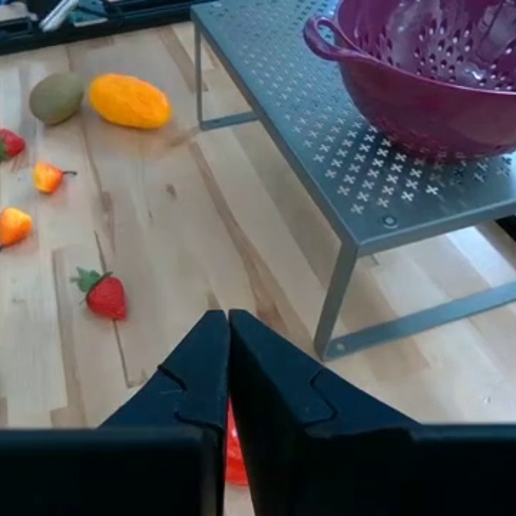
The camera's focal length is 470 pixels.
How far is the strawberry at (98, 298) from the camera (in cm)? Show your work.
Physical size ≈ 3.0 cm
Opposite edges: (96, 313), (102, 276)
Size in the image = √((102 - 96)² + (313 - 276)²) = 37 px
Distance from the camera = focal length · physical size / size in the image = 470 · 3.0 / 37 = 38.1 cm
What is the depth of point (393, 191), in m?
0.269
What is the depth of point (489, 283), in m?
0.388
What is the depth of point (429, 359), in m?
0.347
